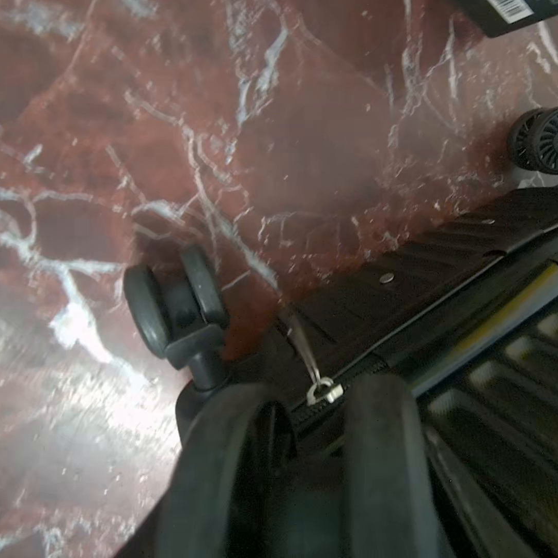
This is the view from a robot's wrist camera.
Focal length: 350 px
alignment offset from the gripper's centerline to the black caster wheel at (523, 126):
Right by 0.182m and up by 0.037m
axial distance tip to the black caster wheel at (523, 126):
0.262m
